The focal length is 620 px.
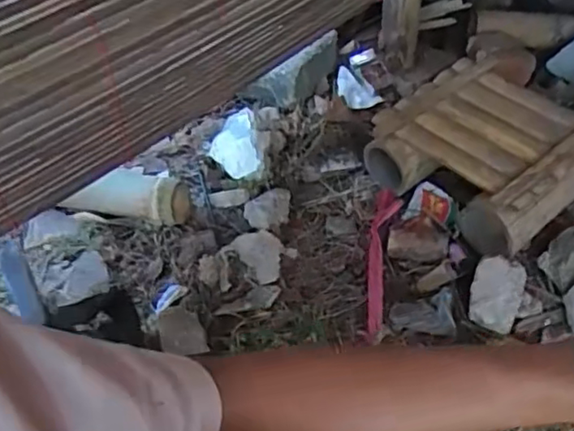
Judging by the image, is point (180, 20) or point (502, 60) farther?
point (502, 60)

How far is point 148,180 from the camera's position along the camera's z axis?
918mm

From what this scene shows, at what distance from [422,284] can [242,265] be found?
26.7 cm

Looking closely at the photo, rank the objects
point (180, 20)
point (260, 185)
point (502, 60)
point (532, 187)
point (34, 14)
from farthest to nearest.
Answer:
point (502, 60) > point (260, 185) > point (532, 187) > point (180, 20) > point (34, 14)

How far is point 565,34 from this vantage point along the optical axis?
1407mm

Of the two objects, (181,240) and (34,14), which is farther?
(181,240)

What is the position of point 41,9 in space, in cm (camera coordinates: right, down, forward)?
(-24.2, -20.4, 65.9)

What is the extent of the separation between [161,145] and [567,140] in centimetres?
64.2

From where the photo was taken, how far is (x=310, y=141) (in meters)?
1.050

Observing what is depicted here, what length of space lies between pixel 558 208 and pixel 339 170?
35.8 cm

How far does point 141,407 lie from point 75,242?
0.637 meters

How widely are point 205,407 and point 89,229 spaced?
608mm

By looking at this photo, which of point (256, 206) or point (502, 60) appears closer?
point (256, 206)

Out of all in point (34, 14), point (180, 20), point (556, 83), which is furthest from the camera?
point (556, 83)

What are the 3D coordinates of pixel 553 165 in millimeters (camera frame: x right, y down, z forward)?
(399, -74, 899)

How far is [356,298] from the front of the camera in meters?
0.881

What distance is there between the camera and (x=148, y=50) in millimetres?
778

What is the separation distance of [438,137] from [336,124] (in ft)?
0.612

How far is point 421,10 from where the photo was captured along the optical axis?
121.6 centimetres

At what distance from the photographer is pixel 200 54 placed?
0.847 metres

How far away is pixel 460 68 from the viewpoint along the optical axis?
1076 mm

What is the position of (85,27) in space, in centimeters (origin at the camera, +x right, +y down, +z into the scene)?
(-21.3, -19.9, 70.1)

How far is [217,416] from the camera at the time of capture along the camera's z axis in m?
0.373
